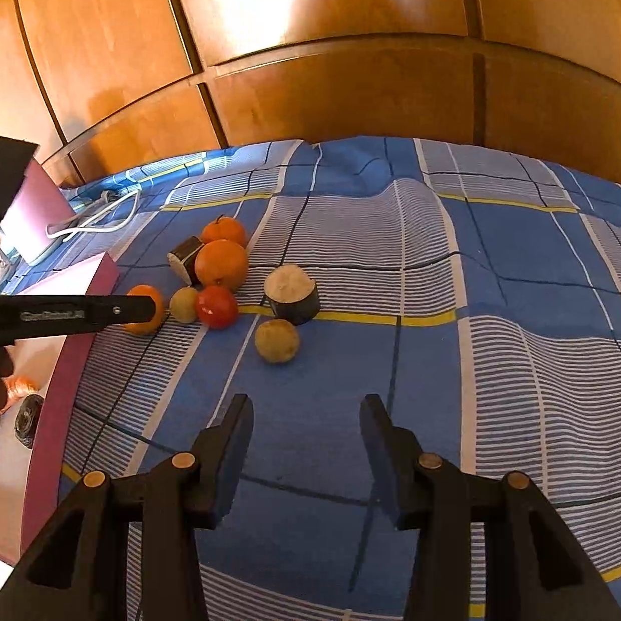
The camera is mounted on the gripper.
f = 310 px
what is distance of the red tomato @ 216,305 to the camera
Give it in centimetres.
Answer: 19.7
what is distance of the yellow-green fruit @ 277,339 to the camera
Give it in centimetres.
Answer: 17.0
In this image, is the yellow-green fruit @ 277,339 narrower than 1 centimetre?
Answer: Nope.
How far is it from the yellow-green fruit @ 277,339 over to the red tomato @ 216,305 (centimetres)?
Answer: 5.5
